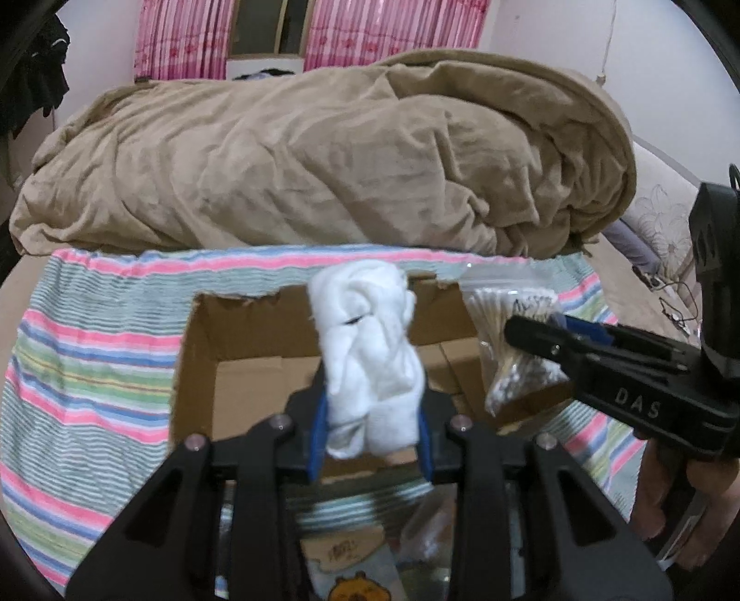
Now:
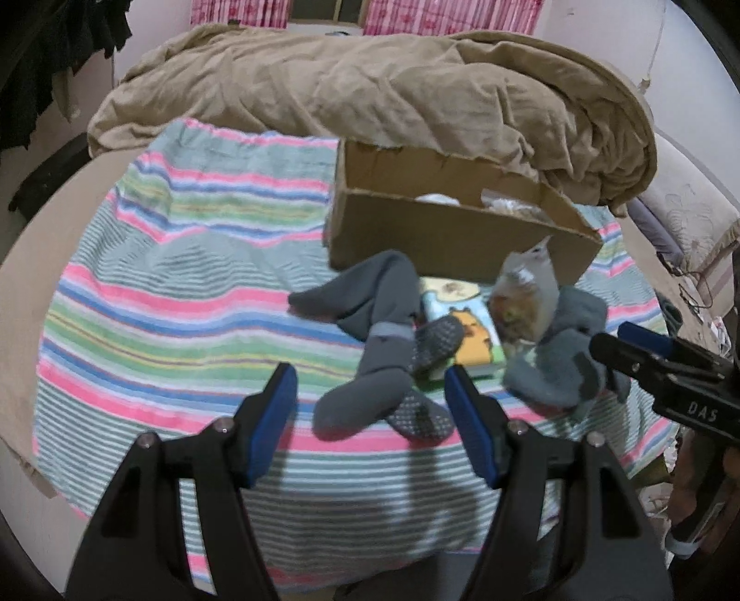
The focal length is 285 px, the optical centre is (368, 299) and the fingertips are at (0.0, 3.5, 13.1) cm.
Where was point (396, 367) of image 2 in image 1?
out of view
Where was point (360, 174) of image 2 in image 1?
[236, 334]
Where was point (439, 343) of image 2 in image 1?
out of view
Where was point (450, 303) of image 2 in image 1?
[338, 573]
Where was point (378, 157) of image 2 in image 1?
[251, 311]
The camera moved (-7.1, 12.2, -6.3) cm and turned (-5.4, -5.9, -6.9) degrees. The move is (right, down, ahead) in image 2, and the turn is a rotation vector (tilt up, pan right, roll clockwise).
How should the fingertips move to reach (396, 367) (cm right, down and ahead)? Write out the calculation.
Match in image 1: out of view, so can't triangulate
Depth by eye ~ 13.4 cm
Right of the camera = (x - centre x) * depth / focal length = (396 - 368) * 13.4 / 285 = 1.3 cm
Down from the camera = (y - centre y) * depth / focal length = (367 - 299) * 13.4 / 285 = 3.2 cm
Offset = (right, down, depth) - fingertips = (1.3, 3.2, 13.4) - (0.0, 3.5, 13.1) = (1.3, -0.3, 0.3) cm
Would the fingertips close on that exact spot? yes
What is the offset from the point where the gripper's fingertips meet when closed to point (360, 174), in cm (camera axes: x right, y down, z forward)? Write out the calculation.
Match in image 1: (236, 334)
Lens distortion: too large to triangulate
Depth by eye ~ 26.2 cm
Right of the camera ~ -0.7 cm
Down from the camera ~ -12.3 cm
Offset = (right, down, depth) - fingertips = (-0.7, -12.3, 26.2) - (0.0, 3.5, 13.1) = (-0.7, -15.8, 13.1) cm
Would the fingertips close on that exact spot? no
